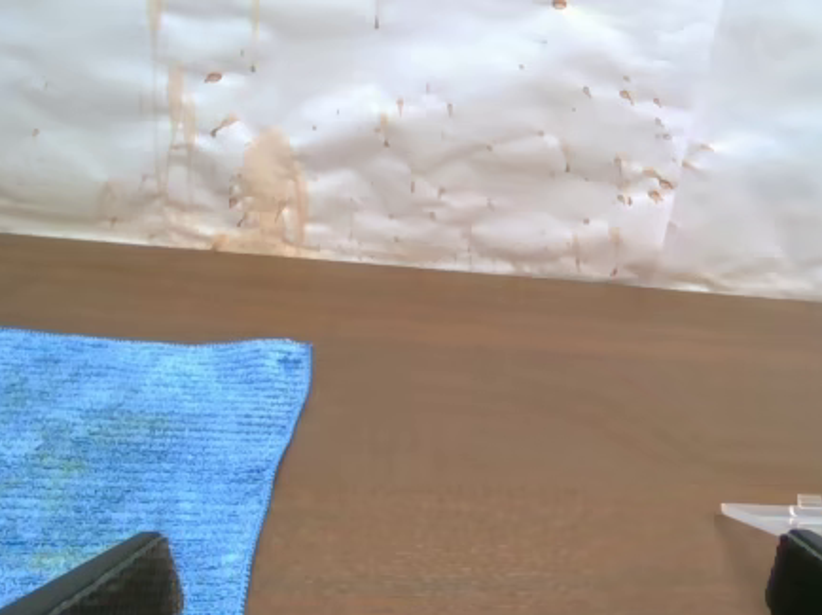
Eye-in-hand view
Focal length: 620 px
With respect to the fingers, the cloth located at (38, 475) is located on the left.
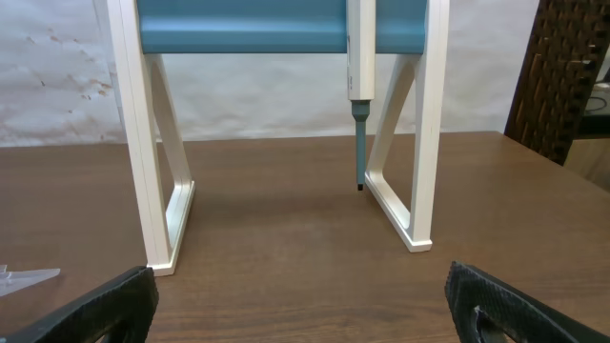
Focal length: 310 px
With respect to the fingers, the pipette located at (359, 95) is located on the right.
